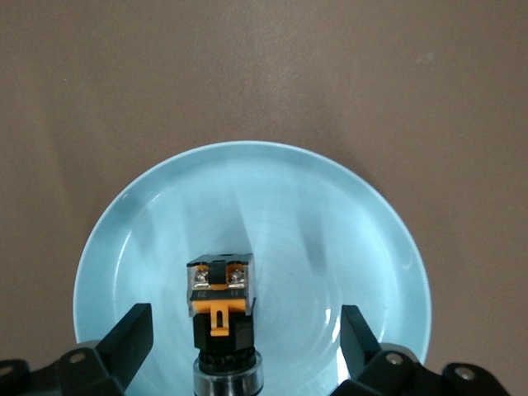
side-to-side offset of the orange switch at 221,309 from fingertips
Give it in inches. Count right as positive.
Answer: -0.4
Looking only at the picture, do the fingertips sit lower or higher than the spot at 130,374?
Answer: higher
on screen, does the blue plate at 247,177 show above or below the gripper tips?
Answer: above
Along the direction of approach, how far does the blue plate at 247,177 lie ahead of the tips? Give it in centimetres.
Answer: 1.4
